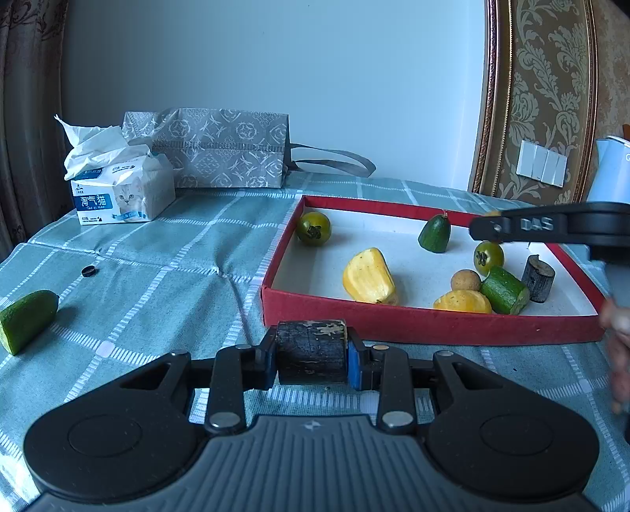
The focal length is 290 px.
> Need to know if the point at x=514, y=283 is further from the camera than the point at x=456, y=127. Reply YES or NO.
NO
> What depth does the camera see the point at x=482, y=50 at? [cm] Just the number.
45.6
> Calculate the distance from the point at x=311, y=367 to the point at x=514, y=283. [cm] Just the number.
18.3
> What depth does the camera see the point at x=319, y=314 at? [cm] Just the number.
17.7
